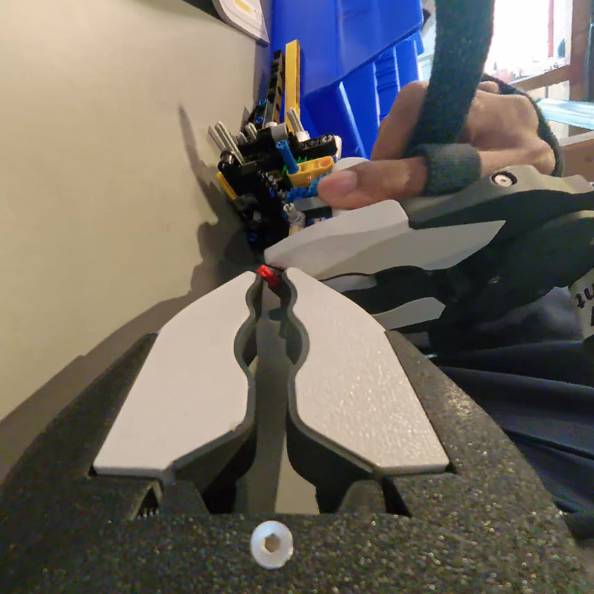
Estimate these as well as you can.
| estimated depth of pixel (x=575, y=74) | 480.1 cm. |
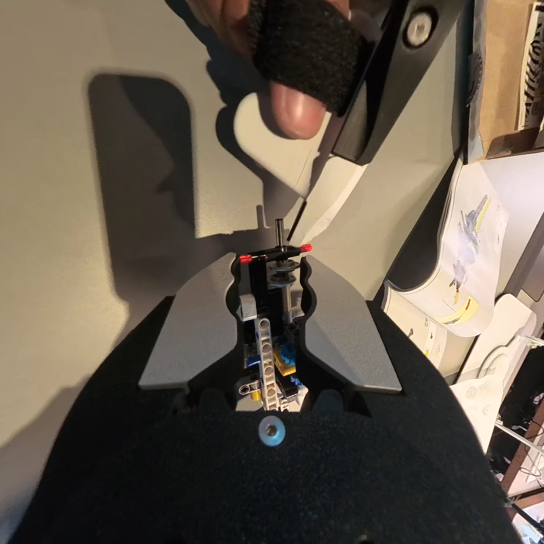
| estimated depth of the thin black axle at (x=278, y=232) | 12.8 cm. |
